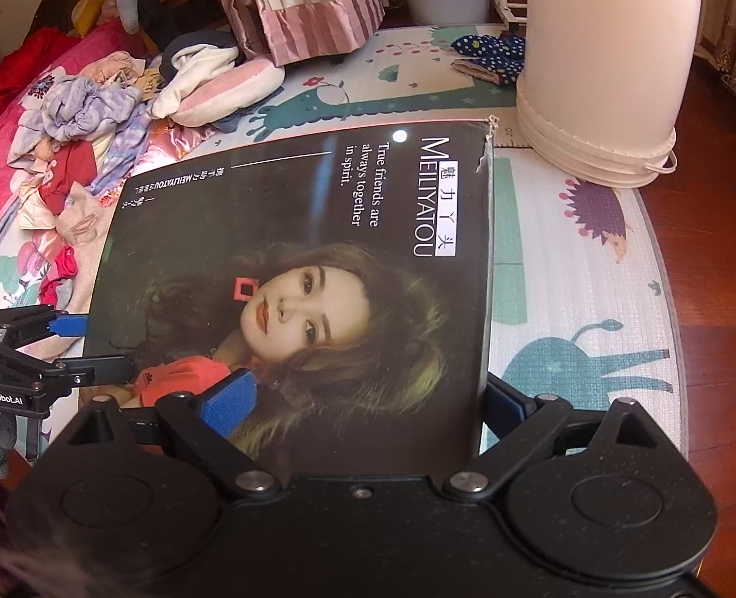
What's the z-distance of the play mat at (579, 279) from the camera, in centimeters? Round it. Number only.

43

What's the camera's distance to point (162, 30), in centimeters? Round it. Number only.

77

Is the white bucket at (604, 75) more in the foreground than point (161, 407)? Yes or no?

No

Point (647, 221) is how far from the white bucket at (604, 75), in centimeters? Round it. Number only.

24

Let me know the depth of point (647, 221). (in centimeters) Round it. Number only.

44

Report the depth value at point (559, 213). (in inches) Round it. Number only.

19

